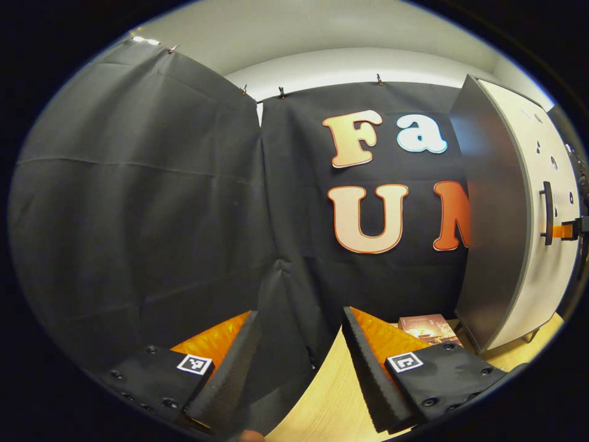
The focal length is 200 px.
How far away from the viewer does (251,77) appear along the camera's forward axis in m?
0.977

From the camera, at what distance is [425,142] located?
642mm

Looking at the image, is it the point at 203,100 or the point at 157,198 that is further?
the point at 203,100

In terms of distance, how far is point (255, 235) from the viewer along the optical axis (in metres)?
0.803

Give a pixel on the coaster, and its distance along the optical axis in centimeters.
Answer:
(429, 328), 42.6 centimeters

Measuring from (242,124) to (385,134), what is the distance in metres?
0.661

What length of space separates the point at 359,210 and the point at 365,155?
0.912 ft

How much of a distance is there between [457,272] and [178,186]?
1.071m

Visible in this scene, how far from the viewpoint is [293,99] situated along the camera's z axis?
91.6cm

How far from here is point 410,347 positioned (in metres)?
0.071

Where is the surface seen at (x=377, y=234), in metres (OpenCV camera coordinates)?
(0.343, 0.064, 0.756)

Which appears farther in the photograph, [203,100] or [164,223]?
[203,100]

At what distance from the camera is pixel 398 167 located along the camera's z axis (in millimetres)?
705

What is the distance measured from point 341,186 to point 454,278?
0.683 meters

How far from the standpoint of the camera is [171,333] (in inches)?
15.20

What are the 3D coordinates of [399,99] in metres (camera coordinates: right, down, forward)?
(0.511, -0.683, 0.682)

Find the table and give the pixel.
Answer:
(324, 399)

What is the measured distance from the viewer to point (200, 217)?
22.42 inches

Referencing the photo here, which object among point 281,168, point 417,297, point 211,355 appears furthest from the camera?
point 281,168
